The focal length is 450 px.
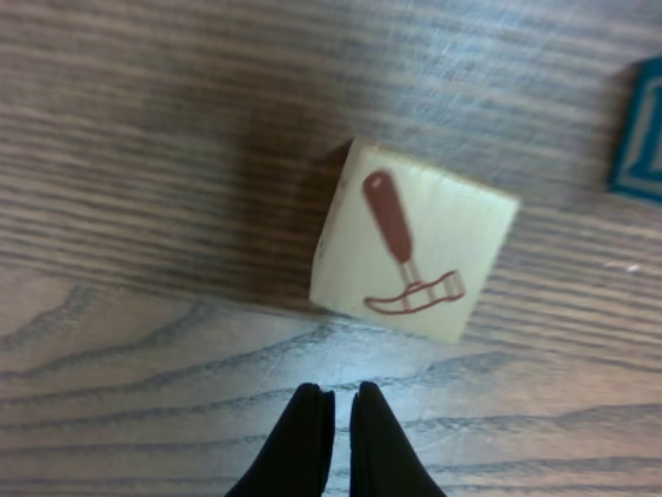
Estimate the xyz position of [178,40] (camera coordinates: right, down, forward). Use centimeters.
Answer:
(-3.4, -4.6, 9.8)

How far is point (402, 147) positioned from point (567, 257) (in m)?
0.05

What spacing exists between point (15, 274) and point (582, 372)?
15.1cm

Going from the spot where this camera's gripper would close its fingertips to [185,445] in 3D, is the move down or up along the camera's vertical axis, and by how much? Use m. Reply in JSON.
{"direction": "down", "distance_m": 0.022}

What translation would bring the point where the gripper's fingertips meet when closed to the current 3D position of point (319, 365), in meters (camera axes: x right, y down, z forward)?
(-0.001, -0.003, 0.025)

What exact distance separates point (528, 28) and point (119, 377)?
13.3 centimetres

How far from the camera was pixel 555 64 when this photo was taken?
9.9 cm

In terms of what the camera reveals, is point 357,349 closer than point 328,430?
No

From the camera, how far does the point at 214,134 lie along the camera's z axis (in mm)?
104

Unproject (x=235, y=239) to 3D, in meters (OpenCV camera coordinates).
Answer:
(-0.024, -0.002, 0.110)

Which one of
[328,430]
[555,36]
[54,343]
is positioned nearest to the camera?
[328,430]

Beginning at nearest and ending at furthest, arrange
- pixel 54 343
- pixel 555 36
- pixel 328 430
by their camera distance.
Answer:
1. pixel 328 430
2. pixel 555 36
3. pixel 54 343

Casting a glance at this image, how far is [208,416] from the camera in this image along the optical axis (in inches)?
4.91

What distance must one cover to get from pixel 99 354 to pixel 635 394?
0.15 metres

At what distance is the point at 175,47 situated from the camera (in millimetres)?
98

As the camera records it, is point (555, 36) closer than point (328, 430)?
No

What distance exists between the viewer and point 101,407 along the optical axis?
0.12m

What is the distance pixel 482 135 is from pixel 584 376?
0.07 metres

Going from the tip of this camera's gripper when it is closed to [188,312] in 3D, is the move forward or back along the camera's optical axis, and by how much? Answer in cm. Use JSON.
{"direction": "forward", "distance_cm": 2.1}

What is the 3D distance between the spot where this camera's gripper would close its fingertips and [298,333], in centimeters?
2.6

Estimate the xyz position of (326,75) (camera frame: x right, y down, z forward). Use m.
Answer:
(-0.001, -0.039, 0.100)

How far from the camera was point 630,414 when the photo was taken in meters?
0.12

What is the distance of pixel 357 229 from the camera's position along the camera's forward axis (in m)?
0.09

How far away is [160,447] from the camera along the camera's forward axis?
128mm

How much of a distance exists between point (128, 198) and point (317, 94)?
5.1 centimetres

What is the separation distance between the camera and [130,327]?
117 mm

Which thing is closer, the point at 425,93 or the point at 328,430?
the point at 328,430
